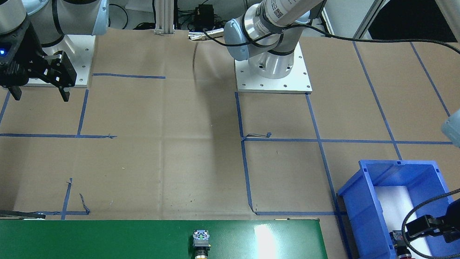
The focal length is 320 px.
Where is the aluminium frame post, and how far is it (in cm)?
(164, 3), 108.8 cm
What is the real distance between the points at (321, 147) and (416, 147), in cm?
29.9
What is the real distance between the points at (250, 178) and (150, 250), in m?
0.355
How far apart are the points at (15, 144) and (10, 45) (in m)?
0.541
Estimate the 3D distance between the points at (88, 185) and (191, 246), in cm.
34.1
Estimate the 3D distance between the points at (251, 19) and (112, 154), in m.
0.531
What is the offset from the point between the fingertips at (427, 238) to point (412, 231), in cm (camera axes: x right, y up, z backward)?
-6.8, 2.6, 4.9
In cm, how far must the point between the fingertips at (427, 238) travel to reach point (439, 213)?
10.9
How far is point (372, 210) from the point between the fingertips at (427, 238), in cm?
12.1
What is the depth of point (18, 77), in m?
0.453
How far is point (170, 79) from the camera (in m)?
1.095
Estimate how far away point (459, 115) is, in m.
0.534
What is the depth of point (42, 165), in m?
0.908
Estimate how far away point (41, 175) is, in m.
0.893
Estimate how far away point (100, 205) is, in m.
0.860
